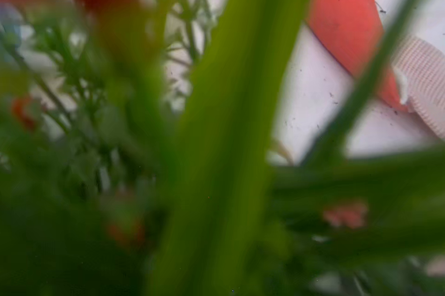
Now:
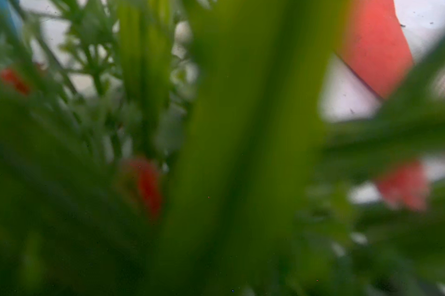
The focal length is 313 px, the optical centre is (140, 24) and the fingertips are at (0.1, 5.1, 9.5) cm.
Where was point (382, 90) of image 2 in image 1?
[356, 70]
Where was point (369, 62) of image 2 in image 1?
[345, 47]
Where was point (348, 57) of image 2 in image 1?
[327, 41]
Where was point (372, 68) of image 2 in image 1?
[349, 52]
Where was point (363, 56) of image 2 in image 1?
[341, 41]
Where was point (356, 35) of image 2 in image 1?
[334, 23]
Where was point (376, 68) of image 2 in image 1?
[352, 52]
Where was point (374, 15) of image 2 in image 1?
[352, 3]
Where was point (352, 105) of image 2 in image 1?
[329, 87]
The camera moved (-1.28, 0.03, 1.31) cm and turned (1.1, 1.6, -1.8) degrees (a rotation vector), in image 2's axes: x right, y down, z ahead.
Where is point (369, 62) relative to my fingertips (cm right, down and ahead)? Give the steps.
Same point in image 1: (345, 47)
Lens distortion: small
Without the rotation = (345, 47) rotated by (-1.1, -1.6, 1.8) degrees = (332, 59)
Parallax in x = 332 - 369 = -37 px
Pixels from centre = 332 - 140 = 192 px
Depth = (focal length × move right - pixels from centre × move ahead) / parallax = (313 × (-1.28) - 192 × 1.31) / (-37) = (-400.64 - 251.52) / (-37) = -652.16 / (-37) = 17.6 cm
Right of the camera = (x - centre x) × depth / focal length = (369 - 140) × 17.6 / 313 = 12.9 cm
Down from the camera = (y - centre y) × depth / focal length = (62 - 24) × 17.6 / 313 = 2.1 cm
Offset = (right, down, depth) - fingertips = (12.9, 2.1, 17.6) - (0.1, 5.1, 9.5) = (12.8, -3.0, 8.1) cm
Between the fingers? no
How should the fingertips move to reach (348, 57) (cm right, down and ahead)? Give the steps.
Same point in image 1: (327, 41)
Lens distortion: small
Without the rotation = (327, 41) rotated by (-1.1, -1.6, 1.8) degrees = (315, 52)
Parallax in x = 315 - 348 = -33 px
Pixels from centre = 315 - 140 = 175 px
Depth = (focal length × move right - pixels from centre × move ahead) / parallax = (313 × (-1.28) - 175 × 1.31) / (-33) = (-400.64 - 229.25) / (-33) = -629.89 / (-33) = 19.1 cm
Right of the camera = (x - centre x) × depth / focal length = (348 - 140) × 19.1 / 313 = 12.7 cm
Down from the camera = (y - centre y) × depth / focal length = (57 - 24) × 19.1 / 313 = 2.0 cm
Offset = (right, down, depth) - fingertips = (12.7, 2.0, 19.1) - (0.1, 5.1, 9.5) = (12.6, -3.1, 9.6) cm
Between the fingers? no
